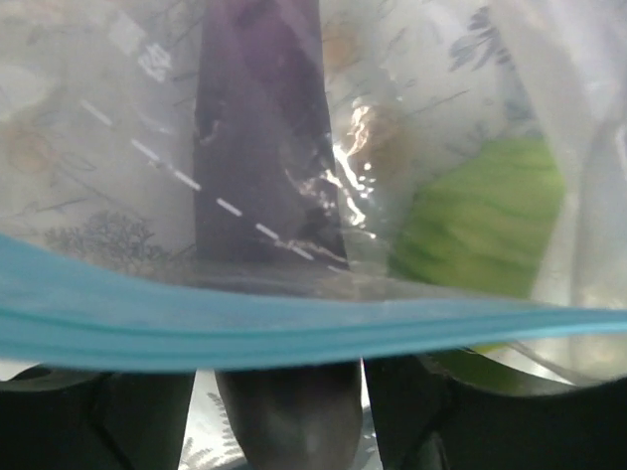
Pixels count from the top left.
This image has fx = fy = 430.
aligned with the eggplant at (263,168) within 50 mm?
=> Yep
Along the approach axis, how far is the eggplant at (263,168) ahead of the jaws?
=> 32 mm
